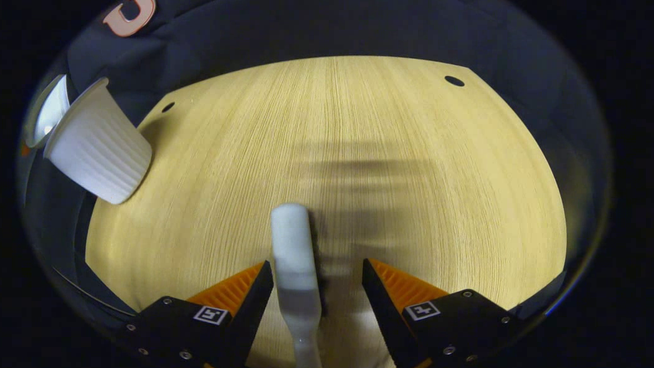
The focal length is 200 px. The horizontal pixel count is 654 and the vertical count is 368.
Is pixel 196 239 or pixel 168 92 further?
pixel 168 92

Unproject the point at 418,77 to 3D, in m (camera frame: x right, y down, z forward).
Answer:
(0.206, -0.258, 0.337)

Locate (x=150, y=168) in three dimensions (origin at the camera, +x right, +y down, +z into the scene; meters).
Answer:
(-0.330, -0.031, 0.260)

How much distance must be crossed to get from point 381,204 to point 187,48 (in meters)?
0.65

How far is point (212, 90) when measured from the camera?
38.5 centimetres

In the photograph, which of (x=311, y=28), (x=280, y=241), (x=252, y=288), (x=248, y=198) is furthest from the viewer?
(x=311, y=28)

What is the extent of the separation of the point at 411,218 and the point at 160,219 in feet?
1.05

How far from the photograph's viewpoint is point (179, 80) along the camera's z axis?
0.42 metres

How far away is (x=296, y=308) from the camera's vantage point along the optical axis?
0.12 meters

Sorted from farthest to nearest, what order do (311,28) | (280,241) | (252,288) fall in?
1. (311,28)
2. (280,241)
3. (252,288)

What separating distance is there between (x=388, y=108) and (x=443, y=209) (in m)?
0.19

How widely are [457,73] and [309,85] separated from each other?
40.3cm

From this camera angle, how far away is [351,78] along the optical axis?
0.34 metres

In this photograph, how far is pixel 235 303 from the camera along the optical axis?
0.08m

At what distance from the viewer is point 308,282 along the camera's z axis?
0.440 feet

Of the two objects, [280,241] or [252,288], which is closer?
[252,288]

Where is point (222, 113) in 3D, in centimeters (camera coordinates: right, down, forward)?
(-19.5, -15.2, 31.5)

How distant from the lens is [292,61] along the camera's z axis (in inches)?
16.36

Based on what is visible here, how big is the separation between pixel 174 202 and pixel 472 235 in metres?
0.38

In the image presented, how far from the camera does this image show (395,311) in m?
0.07

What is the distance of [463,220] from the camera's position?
0.584 feet

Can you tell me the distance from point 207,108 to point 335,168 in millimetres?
327

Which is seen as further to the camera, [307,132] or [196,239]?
[307,132]
